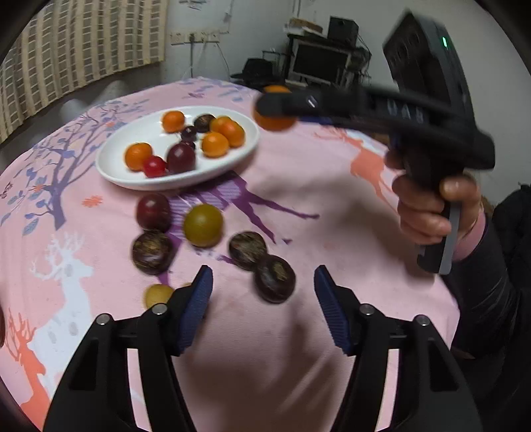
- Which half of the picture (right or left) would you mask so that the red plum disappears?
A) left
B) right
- A
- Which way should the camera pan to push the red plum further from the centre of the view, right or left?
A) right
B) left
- A
